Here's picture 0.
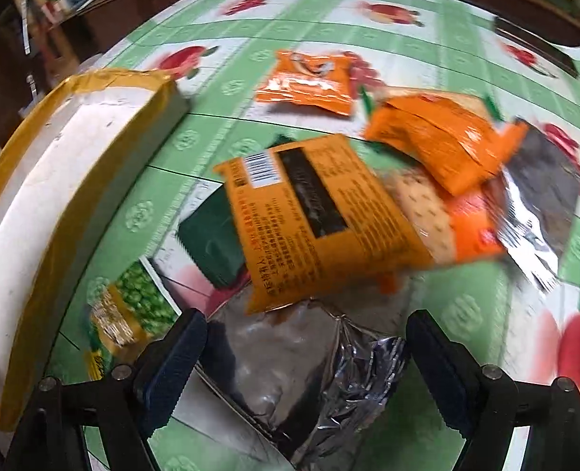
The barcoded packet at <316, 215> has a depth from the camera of twelve centimetres.
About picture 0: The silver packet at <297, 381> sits ten centimetres from the camera.
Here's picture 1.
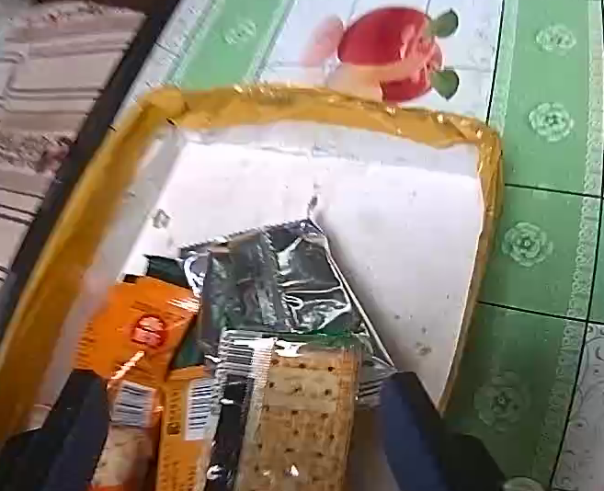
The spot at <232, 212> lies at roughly twenty-eight centimetres from the camera.
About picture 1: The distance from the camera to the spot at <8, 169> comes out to sixty-eight centimetres.
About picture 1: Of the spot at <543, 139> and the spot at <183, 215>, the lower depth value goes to the spot at <543, 139>.
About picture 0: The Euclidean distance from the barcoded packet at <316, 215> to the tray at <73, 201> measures fourteen centimetres.
